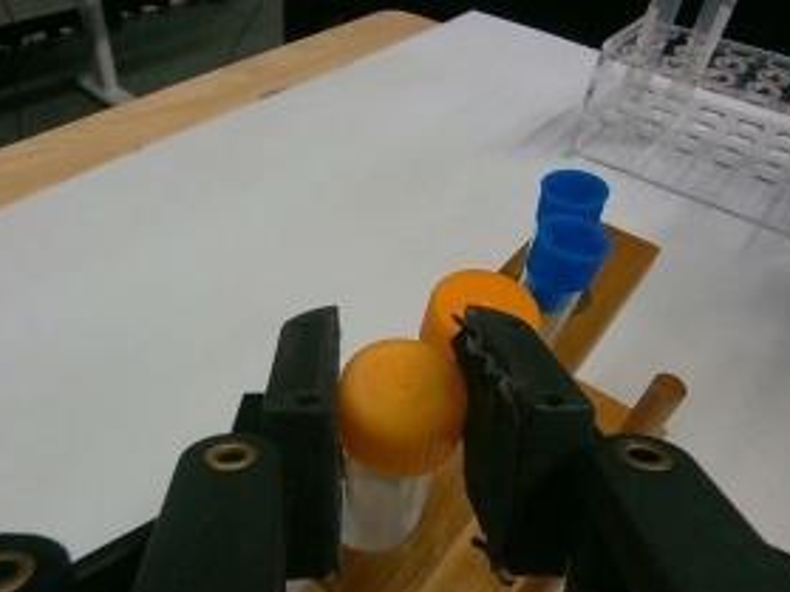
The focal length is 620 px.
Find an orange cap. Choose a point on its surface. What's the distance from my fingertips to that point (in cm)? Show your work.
Where the fingertips would meet: pixel (395, 381), depth ≈ 11.4 cm
Orange cap: pixel (403, 392), depth ≈ 8.8 cm
Ahead = object depth - fingertip depth = 8.8 - 11.4 = -2.6 cm
Right of the fingertips ≈ -0.1 cm
Down from the fingertips ≈ 0.0 cm
Distance = √(ahead² + right² + down²) = √((-2.6)² + (-0.1)² + 0.0²) = 2.6 cm
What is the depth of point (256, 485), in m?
0.065
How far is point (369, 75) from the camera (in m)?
0.487
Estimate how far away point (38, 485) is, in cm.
22.0
